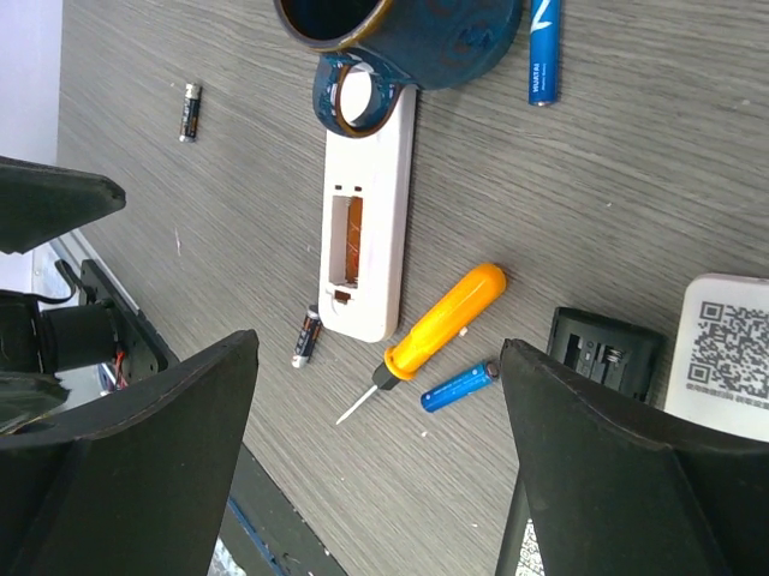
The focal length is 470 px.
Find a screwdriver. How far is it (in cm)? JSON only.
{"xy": [484, 282], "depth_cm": 19.6}
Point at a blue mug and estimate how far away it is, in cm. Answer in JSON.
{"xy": [428, 45], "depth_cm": 15.5}
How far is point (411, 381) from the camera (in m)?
0.24
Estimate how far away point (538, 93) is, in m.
0.18
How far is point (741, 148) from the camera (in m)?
0.15
